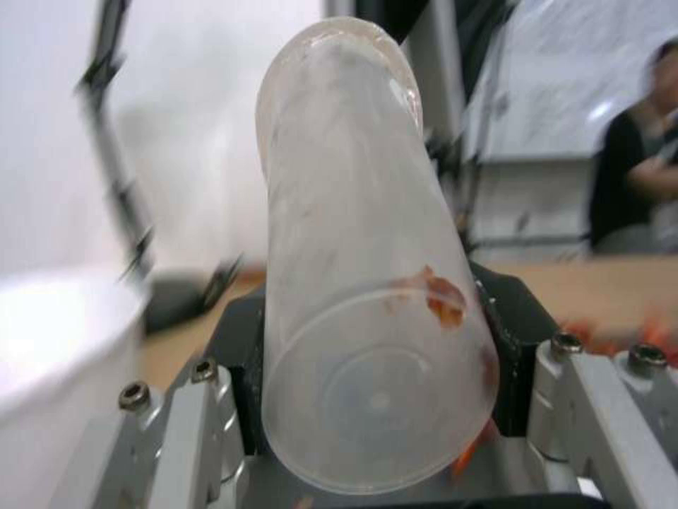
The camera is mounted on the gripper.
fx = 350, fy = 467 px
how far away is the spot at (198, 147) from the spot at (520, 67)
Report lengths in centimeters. 227.3 cm
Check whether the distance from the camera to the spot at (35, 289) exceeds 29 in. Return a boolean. false
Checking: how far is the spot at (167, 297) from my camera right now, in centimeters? 49.7 cm
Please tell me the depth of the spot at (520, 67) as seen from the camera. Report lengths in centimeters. 219.9 cm
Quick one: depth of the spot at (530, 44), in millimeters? 2164 mm
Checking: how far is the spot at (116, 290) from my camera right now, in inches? 12.8 in
